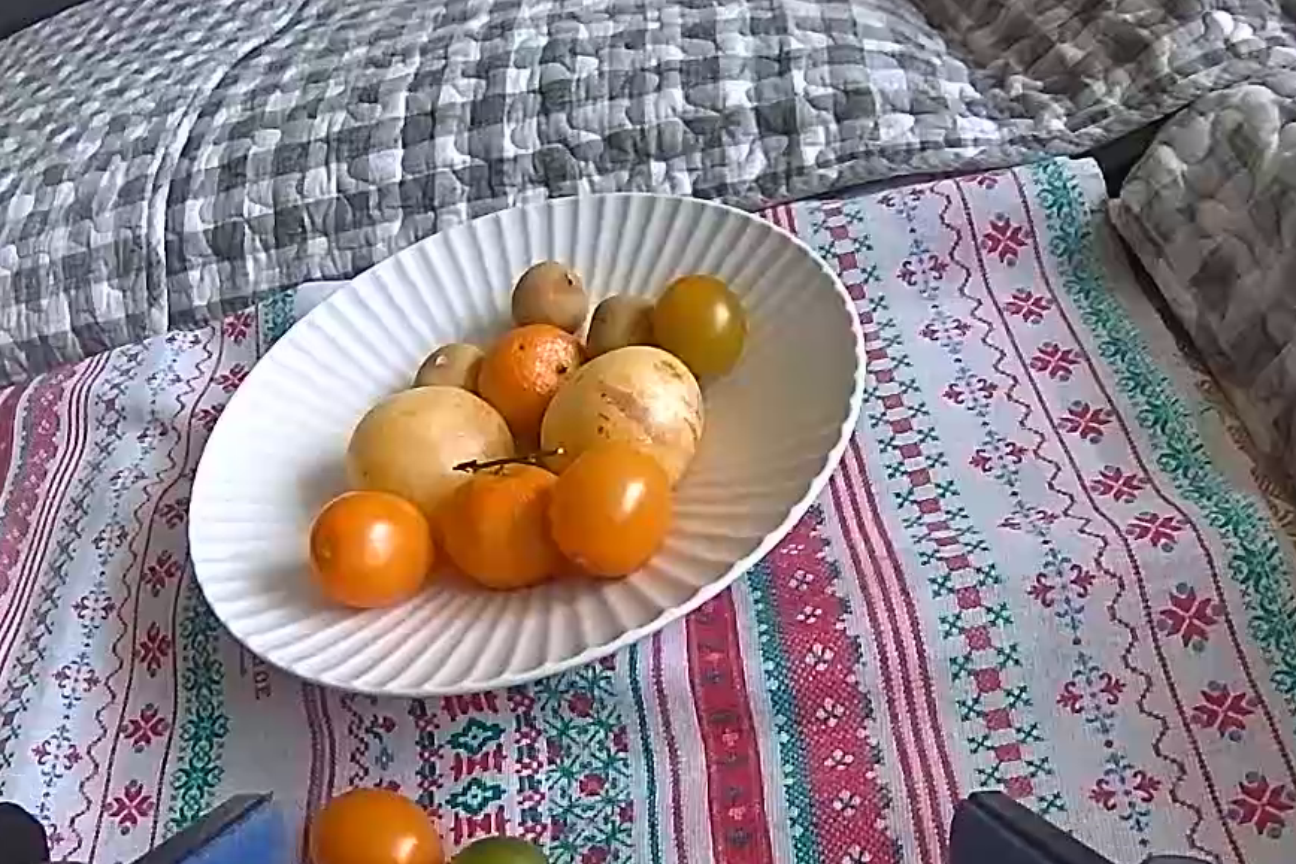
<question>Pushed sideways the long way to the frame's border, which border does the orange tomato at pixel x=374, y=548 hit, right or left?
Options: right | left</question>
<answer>right</answer>
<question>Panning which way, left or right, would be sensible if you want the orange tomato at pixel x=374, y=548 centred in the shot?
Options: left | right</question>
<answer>left</answer>
